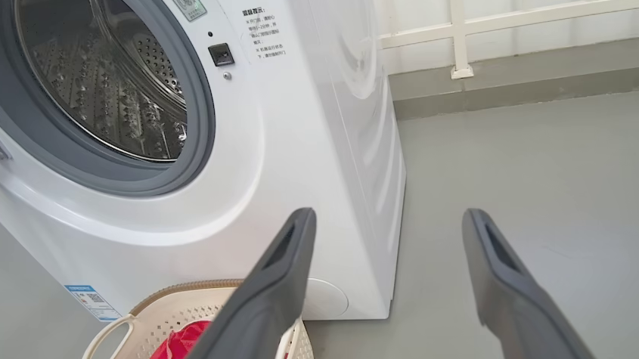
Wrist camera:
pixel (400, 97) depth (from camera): 126 centimeters
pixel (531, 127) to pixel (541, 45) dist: 46 centimeters
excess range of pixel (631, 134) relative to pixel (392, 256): 17 centimeters
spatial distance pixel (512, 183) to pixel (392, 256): 39 centimeters
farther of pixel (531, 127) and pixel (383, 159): Pixel (531, 127)
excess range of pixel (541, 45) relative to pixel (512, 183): 42 centimeters
